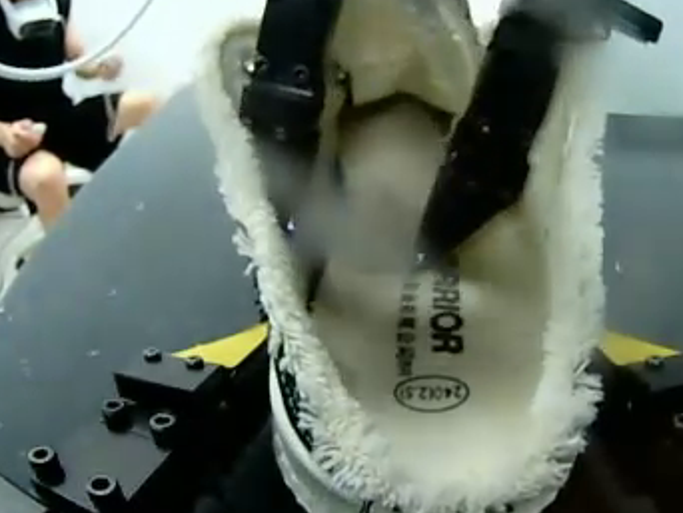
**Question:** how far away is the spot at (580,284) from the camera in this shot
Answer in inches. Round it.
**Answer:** 3 in

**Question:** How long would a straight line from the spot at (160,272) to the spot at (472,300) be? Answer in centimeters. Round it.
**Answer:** 13 cm

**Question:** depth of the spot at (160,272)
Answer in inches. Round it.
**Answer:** 7 in

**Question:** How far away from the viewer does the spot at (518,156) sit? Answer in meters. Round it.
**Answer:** 0.11 m

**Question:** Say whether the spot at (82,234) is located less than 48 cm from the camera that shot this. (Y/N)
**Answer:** Y

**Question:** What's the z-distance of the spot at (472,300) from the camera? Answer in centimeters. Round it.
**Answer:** 12 cm

